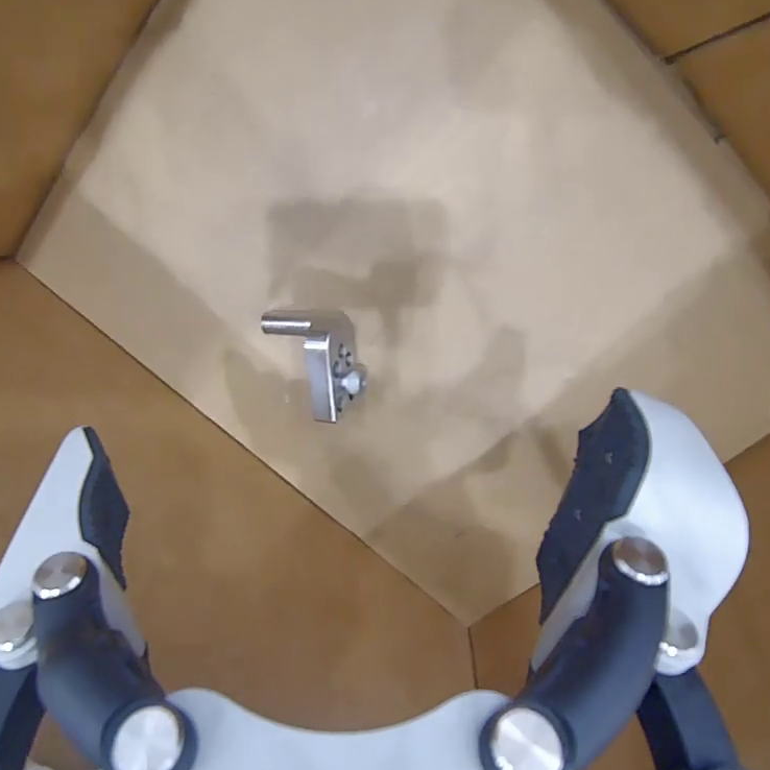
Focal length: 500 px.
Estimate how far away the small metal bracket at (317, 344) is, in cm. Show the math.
Physical size ≈ 4.1 cm
Opposite edges: (297, 309), (350, 399)
Size in pixels = √((350 − 297)² + (399 − 309)²) = 104 px
Distance from the camera = focal length × physical size ÷ size in pixels = 500 × 4.1 ÷ 104 = 19.7 cm
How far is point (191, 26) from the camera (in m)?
0.165
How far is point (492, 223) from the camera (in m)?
0.184
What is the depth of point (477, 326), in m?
0.200
